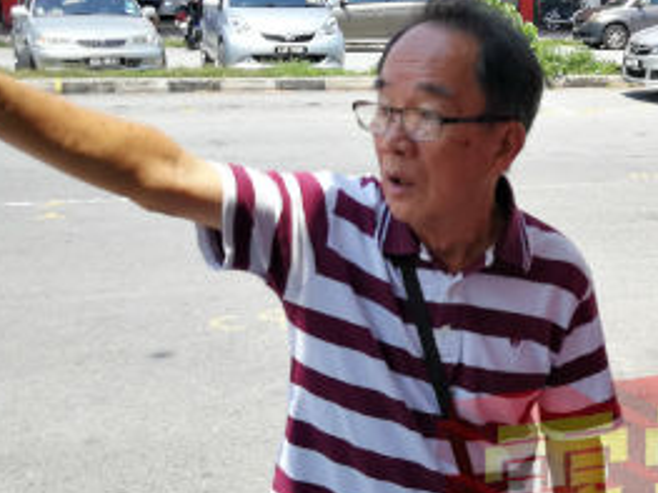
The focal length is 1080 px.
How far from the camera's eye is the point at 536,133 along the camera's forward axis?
10.6 m

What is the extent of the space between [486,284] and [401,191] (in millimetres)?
185

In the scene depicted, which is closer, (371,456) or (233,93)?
(371,456)

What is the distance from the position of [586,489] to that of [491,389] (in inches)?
11.5

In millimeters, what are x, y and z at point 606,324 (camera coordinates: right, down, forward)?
(1378, 387, 5226)

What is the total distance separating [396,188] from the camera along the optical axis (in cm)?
156

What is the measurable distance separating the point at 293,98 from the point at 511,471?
11413 mm

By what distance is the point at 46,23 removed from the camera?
46.1ft

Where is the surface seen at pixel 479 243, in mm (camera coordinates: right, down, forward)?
(228, -4, 1621)

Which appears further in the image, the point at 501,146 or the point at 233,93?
the point at 233,93

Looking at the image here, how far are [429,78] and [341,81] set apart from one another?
1233cm

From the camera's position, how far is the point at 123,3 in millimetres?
15135

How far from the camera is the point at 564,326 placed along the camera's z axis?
1630 millimetres

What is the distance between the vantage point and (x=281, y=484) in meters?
1.70

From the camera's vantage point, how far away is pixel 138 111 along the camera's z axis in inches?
463

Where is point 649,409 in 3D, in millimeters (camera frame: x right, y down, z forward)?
(1253, 641, 4099)

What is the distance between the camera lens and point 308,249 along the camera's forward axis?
159 centimetres

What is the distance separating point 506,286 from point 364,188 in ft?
0.89

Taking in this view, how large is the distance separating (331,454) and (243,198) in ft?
1.33

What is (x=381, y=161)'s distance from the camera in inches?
61.6
